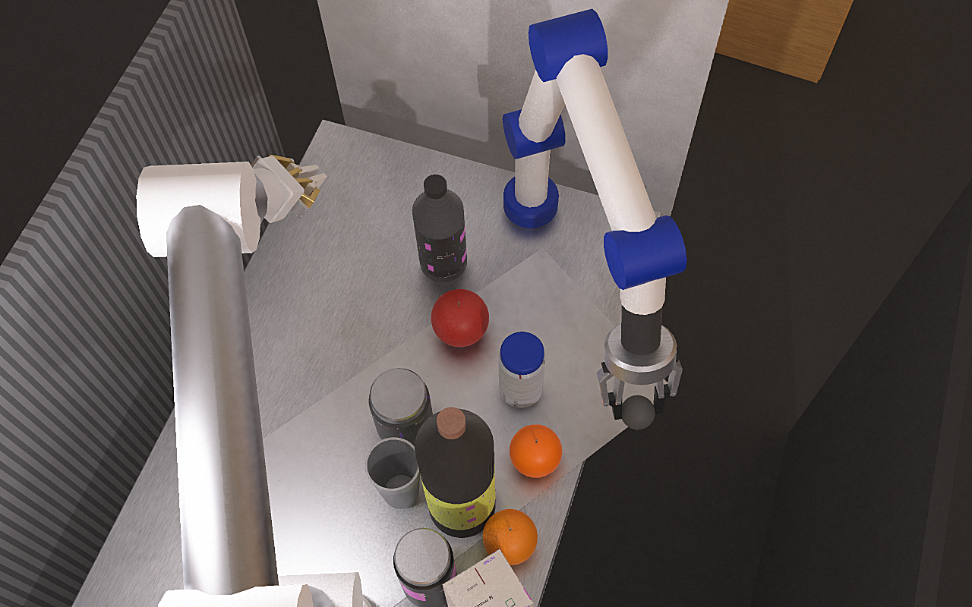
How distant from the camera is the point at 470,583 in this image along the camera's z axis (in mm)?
1093

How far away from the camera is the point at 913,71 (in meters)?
2.51

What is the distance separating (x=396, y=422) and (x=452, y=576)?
0.665ft

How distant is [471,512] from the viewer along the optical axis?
4.007ft

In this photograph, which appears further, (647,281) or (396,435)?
(396,435)

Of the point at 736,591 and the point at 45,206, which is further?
the point at 736,591

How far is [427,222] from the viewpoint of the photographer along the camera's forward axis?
53.48 inches

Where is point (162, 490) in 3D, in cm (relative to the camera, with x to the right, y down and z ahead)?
(-42.9, 24.8, 135.4)

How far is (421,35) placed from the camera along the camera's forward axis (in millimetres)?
1494

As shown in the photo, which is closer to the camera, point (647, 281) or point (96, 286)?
point (647, 281)

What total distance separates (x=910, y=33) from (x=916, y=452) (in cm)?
174.6

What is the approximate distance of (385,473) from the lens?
1.33 meters

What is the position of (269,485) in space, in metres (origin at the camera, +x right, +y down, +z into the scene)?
(-0.287, 0.242, 1.353)

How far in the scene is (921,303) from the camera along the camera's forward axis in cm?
133.2

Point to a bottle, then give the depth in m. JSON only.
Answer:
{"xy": [440, 231], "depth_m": 1.363}

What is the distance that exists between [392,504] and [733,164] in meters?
1.41

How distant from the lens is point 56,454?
134.9 cm

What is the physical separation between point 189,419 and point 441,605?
499mm
